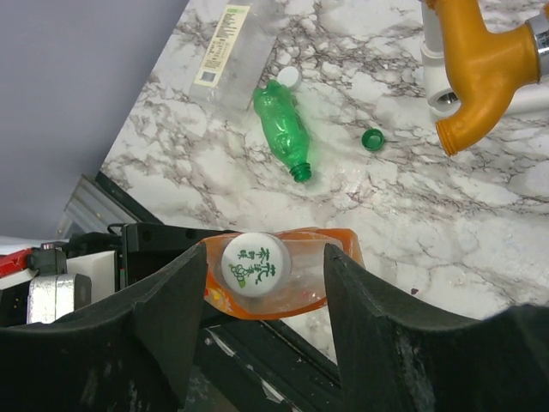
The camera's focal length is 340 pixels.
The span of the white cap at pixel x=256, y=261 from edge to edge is 0.031 metres.
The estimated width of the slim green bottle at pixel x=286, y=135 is 0.056 metres.
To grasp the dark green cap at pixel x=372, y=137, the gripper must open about 0.032 metres.
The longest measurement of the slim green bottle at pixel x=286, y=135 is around 0.155 metres.
